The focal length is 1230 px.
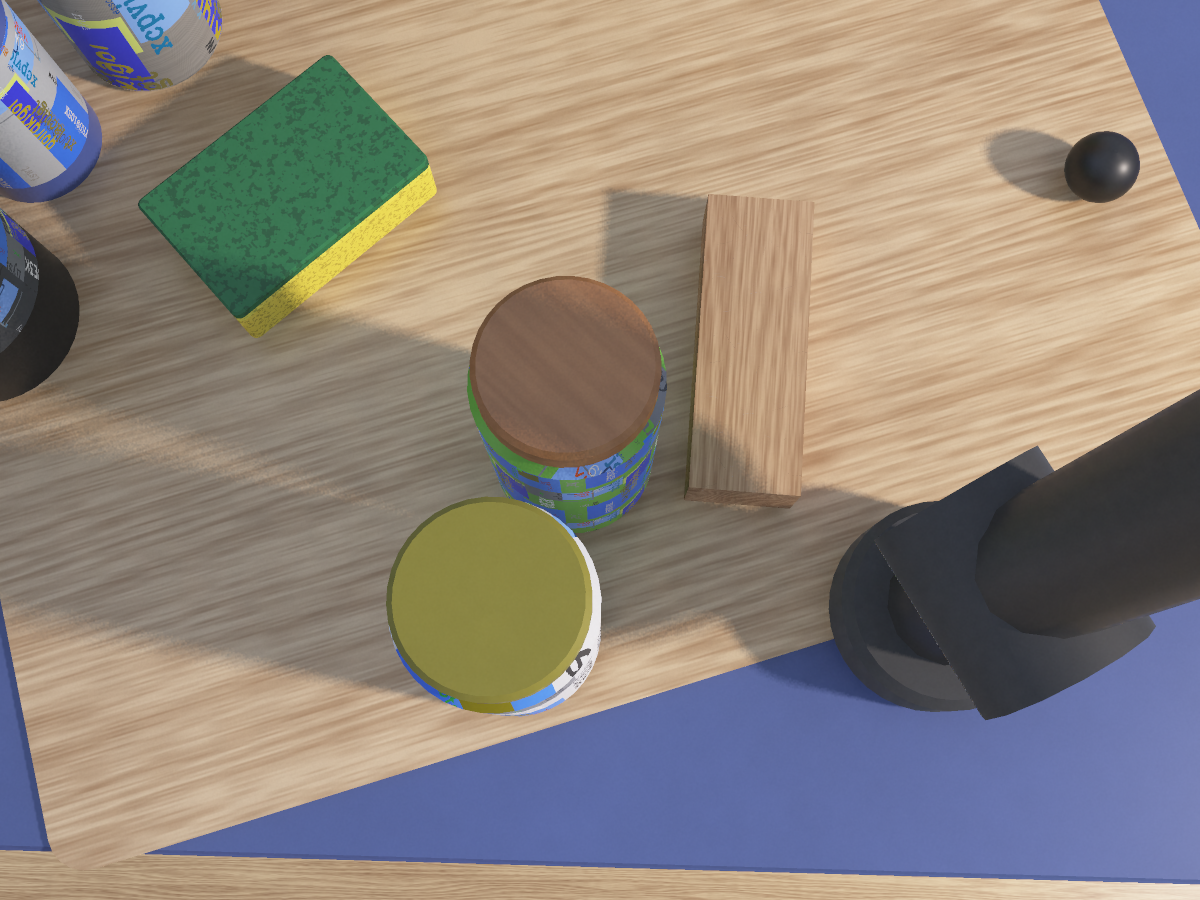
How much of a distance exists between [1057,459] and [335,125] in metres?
0.33

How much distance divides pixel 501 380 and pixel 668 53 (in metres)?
0.24

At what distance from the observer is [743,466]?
1.605 ft

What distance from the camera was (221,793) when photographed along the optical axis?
0.49m

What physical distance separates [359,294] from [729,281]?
16.0 cm

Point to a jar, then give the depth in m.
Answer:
(569, 398), 0.382 m

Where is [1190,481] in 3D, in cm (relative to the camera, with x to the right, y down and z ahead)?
(13.5, 0.7, 28.2)

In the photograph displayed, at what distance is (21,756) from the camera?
0.49 metres

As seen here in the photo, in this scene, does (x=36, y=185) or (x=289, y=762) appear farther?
(x=36, y=185)

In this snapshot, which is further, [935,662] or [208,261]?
[208,261]

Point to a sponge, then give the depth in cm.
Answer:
(291, 195), 51.0 cm

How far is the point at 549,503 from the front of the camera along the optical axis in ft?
1.45

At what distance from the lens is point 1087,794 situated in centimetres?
49.2

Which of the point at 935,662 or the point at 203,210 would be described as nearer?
the point at 935,662

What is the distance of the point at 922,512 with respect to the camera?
0.38 meters

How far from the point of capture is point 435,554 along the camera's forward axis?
0.37 meters

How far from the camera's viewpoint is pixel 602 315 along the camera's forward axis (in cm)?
38.8

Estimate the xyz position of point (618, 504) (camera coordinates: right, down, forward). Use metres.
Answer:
(0.007, 0.021, 0.471)

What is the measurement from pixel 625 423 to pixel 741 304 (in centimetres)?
14.3
